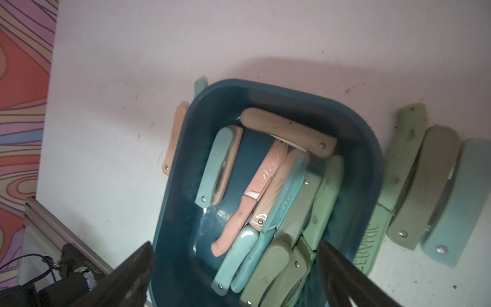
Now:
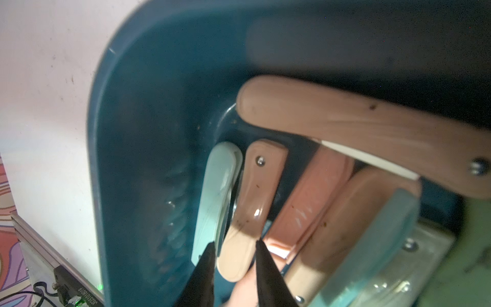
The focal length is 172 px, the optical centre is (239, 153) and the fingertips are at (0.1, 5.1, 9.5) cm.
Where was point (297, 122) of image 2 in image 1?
[264, 126]
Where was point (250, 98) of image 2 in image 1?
[246, 115]
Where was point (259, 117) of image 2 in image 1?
[249, 123]
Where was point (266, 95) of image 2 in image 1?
[253, 114]
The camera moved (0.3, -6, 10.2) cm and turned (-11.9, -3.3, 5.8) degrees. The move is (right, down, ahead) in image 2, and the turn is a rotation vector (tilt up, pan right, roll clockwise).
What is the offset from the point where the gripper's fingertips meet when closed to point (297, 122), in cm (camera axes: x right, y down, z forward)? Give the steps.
Match in image 1: (264, 126)
Lens distortion: small, but non-square pixels can throw off triangulation
Depth: about 7.7 cm
Right of the camera = (x - centre x) * depth / focal length = (297 - 239) * 7.7 / 172 = 2.6 cm
Down from the camera = (y - centre y) * depth / focal length = (122 - 153) * 7.7 / 172 = -1.4 cm
Offset = (right, down, depth) - fingertips = (2.6, -1.4, 7.7) - (0.1, 5.1, 9.5) = (2.5, -6.5, -1.8) cm
Between the fingers? no
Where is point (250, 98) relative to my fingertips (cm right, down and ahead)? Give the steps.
Match in image 1: (246, 115)
Lens distortion: small, but non-square pixels can throw off triangulation
Depth: about 8.0 cm
Right of the camera: about 0.5 cm
Down from the camera: about -2.3 cm
Offset = (right, down, depth) - fingertips = (0.5, -2.3, 8.0) - (0.1, 5.1, 9.5) = (0.4, -7.4, -1.5) cm
Between the fingers? no
